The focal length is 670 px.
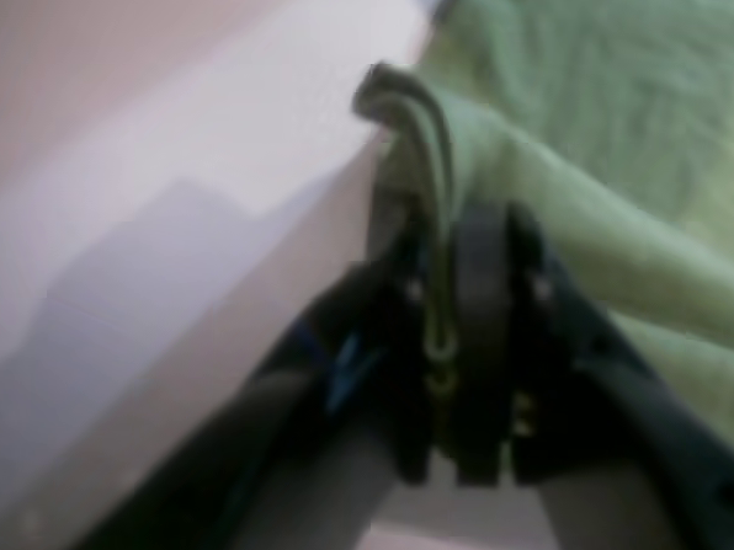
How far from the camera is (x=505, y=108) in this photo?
0.837ft

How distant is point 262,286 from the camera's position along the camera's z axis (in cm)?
24.0

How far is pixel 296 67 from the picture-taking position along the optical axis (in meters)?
0.257

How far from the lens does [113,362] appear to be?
22.8 cm

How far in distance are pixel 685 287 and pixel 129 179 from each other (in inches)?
7.94

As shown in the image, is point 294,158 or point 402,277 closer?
point 402,277

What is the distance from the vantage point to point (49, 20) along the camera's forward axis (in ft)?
0.803

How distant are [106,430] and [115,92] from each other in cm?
11.3

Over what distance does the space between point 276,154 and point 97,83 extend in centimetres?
6.3

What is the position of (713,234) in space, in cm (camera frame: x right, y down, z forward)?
(14.3, -1.7, 25.8)

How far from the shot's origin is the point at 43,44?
243mm

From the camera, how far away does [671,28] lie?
0.278m

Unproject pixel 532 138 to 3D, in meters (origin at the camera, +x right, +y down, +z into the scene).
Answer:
(0.063, -0.052, 0.248)

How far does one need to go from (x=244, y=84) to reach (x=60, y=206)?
0.244 feet

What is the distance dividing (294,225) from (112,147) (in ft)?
0.214

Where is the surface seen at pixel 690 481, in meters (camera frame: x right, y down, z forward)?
(0.030, 0.019, 0.059)

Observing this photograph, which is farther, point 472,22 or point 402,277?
point 472,22

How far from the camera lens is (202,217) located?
0.791 feet

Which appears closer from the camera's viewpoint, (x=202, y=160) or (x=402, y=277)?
(x=402, y=277)

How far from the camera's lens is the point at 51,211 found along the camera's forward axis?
0.233m

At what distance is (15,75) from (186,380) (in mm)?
116
